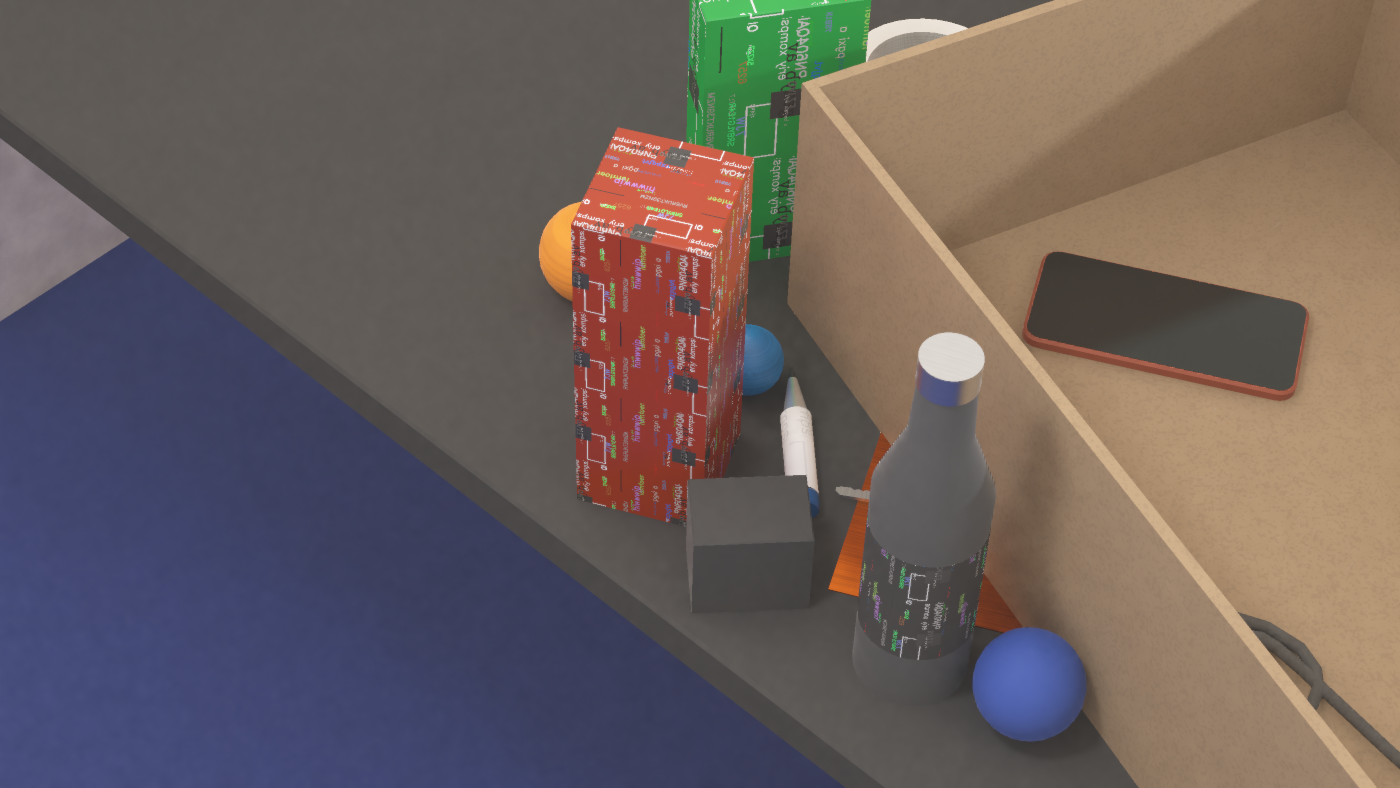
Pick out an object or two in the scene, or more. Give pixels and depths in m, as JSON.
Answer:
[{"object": "marker", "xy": [799, 440], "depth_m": 1.423}, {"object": "box", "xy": [749, 543], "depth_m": 1.323}]

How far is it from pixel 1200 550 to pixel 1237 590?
31 millimetres

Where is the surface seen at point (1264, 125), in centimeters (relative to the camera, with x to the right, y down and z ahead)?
(34.8, -16.5, 160.4)

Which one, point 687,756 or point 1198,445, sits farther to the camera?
point 687,756

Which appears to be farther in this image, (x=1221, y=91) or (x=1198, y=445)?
(x=1221, y=91)

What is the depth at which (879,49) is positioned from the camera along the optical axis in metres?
1.636

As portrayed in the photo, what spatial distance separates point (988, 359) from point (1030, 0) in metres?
0.481

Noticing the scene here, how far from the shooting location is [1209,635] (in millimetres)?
1176

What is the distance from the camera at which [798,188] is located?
1442 mm

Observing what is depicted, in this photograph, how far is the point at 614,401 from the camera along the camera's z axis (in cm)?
134.4

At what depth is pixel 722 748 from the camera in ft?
6.662

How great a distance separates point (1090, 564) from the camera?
49.75 inches

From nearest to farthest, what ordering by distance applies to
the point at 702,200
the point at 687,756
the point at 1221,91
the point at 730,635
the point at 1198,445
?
the point at 702,200, the point at 730,635, the point at 1198,445, the point at 1221,91, the point at 687,756

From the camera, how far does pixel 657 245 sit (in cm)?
125.0

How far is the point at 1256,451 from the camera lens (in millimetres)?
1443

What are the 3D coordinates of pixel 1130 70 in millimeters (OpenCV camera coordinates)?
(248, -187, 1503)

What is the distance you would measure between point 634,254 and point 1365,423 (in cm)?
45.9

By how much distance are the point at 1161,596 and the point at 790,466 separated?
0.270m
